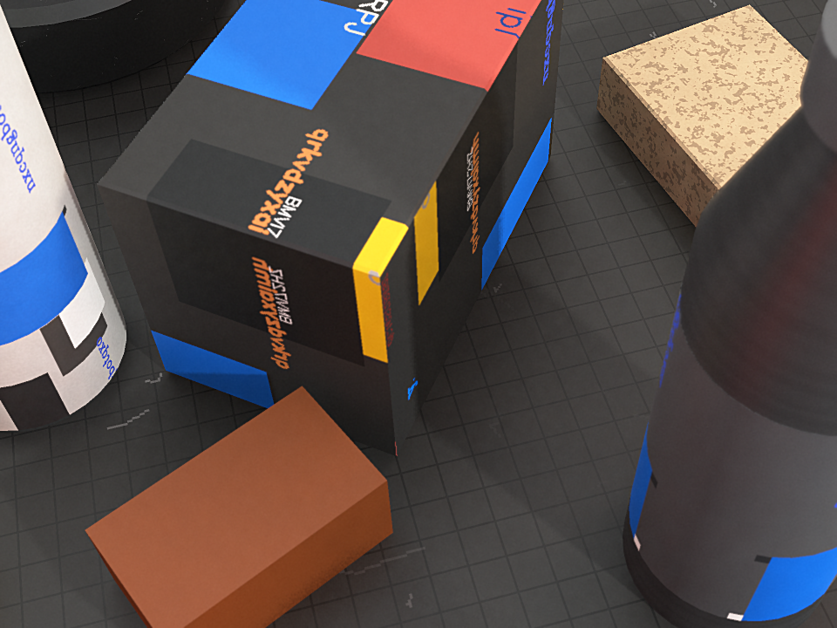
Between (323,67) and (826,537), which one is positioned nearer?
(826,537)

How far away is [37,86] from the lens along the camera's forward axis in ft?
1.25

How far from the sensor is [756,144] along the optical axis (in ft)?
1.09

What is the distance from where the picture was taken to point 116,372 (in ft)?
1.03

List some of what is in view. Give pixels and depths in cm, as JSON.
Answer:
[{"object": "block", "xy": [248, 522], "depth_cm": 26.1}]

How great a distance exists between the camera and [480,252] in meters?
0.32

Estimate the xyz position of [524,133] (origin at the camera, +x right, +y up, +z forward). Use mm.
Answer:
(29, 50, 320)

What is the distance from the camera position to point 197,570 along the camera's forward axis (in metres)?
0.25

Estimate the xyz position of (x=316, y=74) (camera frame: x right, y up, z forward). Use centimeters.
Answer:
(-2.4, 5.7, 27.7)

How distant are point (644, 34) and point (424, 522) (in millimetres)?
199

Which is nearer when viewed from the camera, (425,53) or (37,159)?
(37,159)

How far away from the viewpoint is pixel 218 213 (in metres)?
0.25

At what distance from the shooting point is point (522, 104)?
12.12 inches

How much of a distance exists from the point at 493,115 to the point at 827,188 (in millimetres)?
127

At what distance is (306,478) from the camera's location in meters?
0.27

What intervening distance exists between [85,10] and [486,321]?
162 millimetres

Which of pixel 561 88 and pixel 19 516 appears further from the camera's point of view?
pixel 561 88
